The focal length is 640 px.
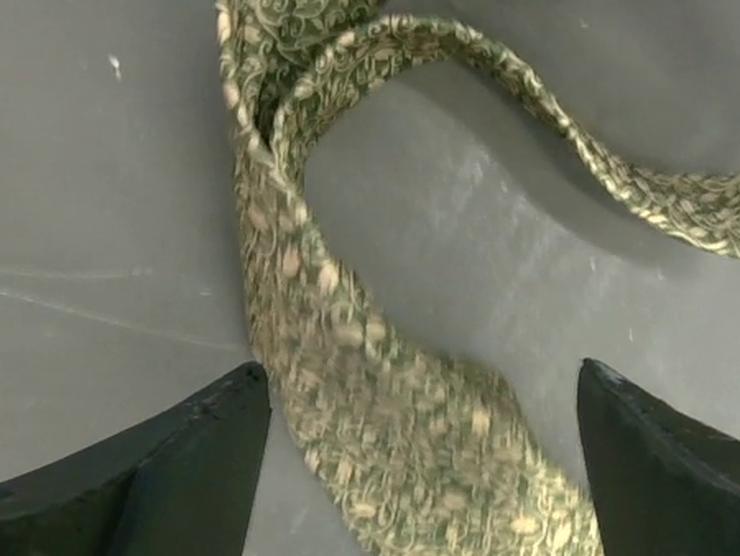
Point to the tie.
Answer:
[408, 459]

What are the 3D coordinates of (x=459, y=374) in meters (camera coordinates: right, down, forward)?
(0.029, 0.031, 0.202)

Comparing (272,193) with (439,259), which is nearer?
(272,193)

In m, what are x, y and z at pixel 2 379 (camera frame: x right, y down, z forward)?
(-0.109, 0.030, 0.197)

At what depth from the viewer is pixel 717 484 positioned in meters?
0.075

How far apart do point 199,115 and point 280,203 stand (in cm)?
6.9

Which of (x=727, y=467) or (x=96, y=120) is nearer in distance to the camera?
(x=727, y=467)

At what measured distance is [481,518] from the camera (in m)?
0.186

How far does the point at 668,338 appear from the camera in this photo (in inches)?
8.14

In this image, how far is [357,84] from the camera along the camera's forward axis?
0.189m

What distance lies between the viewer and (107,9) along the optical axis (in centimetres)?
19.3

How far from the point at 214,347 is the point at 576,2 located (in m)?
0.156

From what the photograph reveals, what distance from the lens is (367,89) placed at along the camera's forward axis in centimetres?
19.6

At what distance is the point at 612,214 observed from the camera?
0.204m

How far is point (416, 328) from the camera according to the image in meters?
0.202

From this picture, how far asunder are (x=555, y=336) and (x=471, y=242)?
1.63 inches

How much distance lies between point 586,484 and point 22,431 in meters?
0.178

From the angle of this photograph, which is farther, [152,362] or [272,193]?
[152,362]
